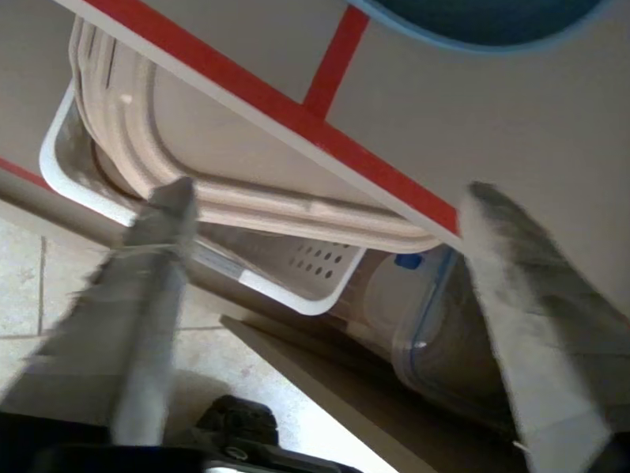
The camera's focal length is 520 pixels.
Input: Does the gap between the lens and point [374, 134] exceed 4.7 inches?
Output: yes
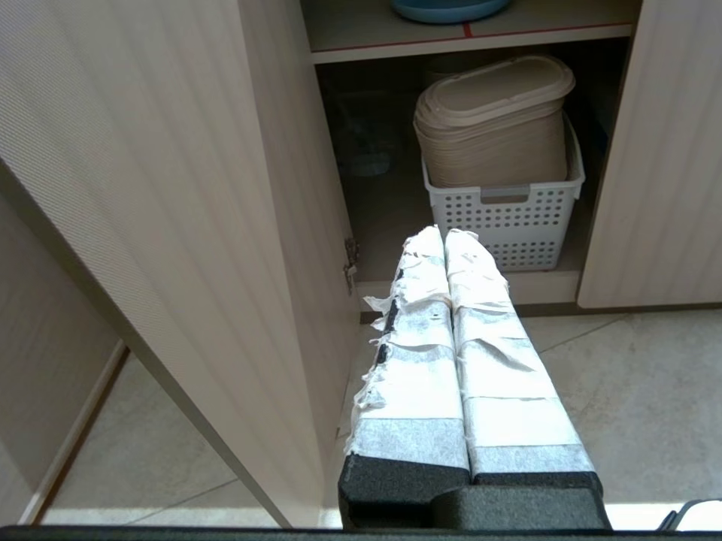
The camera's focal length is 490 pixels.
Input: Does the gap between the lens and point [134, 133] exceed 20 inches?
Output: no
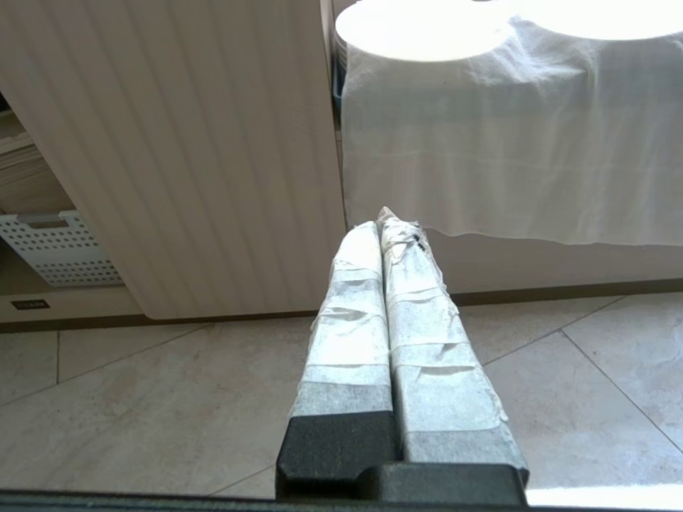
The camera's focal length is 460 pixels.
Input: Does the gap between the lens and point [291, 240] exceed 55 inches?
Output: no
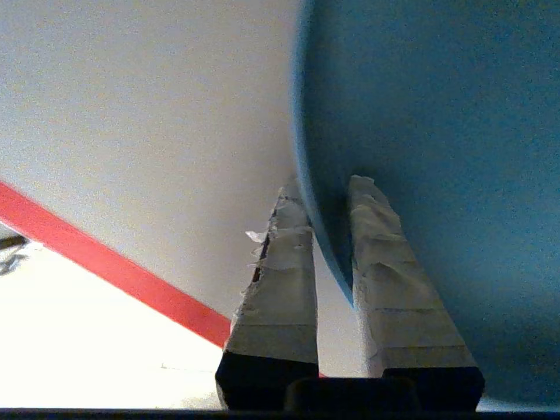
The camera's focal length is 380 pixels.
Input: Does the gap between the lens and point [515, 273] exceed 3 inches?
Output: yes
